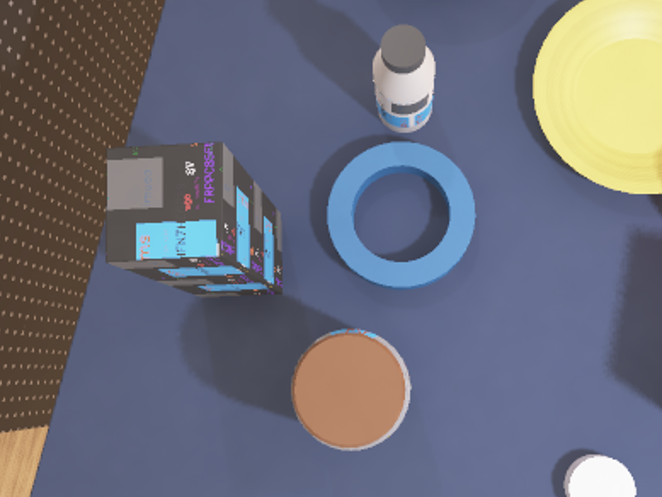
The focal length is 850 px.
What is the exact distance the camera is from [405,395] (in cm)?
54.9

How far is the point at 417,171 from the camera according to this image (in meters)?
0.665

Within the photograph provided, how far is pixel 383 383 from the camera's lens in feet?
1.754

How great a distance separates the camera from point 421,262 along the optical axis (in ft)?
2.117

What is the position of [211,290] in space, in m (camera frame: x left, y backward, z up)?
(0.088, -0.630, -0.031)

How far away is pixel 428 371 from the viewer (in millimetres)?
656

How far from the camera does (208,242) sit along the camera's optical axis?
0.464 meters

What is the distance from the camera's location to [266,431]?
0.662 metres

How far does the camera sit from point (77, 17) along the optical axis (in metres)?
1.093

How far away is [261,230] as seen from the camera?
0.588 metres
